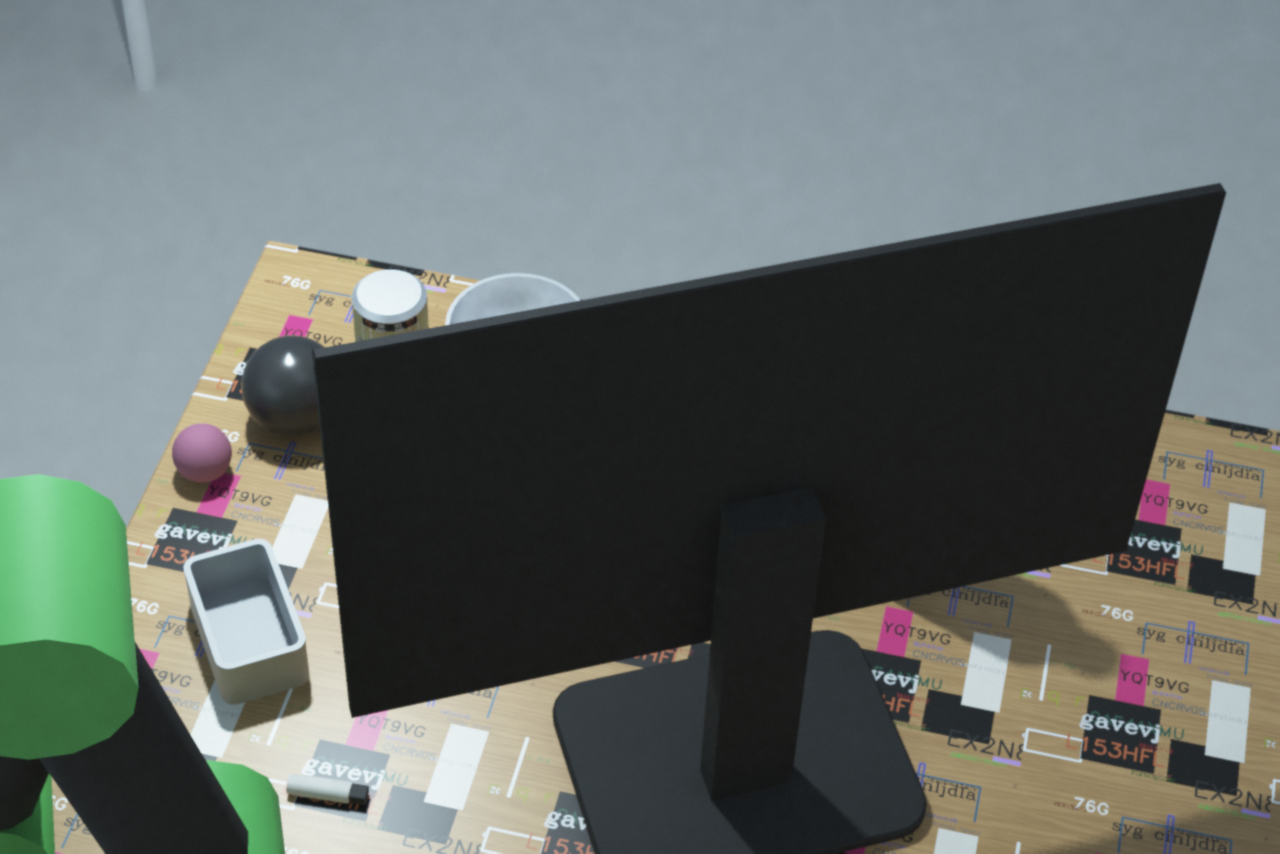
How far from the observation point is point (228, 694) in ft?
5.36

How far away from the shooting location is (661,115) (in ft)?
10.39

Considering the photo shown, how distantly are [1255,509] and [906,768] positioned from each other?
36.3cm

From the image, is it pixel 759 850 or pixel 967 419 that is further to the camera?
pixel 759 850

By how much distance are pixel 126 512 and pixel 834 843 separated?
1332mm

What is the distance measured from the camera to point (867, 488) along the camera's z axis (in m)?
1.44

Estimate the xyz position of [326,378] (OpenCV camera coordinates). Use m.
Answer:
(-0.159, -0.025, 1.240)

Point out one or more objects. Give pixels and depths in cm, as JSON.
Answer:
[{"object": "tray", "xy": [247, 621], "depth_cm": 168.6}, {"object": "ball", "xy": [201, 452], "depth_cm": 174.3}]

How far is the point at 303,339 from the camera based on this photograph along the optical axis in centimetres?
177.5

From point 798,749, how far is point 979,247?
1.465 ft

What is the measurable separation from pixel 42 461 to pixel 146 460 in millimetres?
116

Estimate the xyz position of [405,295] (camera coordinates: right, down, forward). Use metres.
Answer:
(-0.165, -0.093, 1.718)

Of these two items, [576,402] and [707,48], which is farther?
[707,48]

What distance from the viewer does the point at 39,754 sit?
1.20 meters

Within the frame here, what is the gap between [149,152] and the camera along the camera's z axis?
3092mm

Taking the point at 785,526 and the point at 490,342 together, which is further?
the point at 785,526

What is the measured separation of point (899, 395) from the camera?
1380mm

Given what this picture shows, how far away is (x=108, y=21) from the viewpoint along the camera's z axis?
3.26 meters
